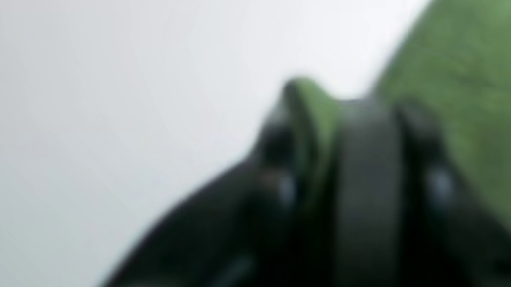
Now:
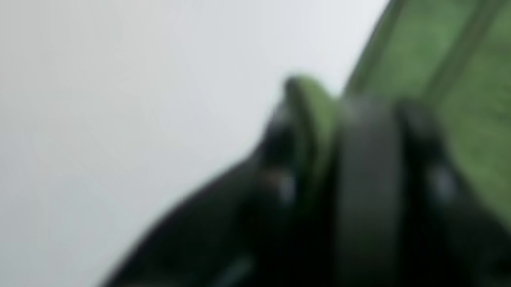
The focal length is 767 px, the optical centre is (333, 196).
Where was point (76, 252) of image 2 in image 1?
out of view
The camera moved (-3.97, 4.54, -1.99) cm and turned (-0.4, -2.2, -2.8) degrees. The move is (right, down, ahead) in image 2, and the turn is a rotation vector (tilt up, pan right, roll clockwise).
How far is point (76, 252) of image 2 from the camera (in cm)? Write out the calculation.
Same point in image 1: out of view, so can't triangulate
Depth ~ 11.8 cm
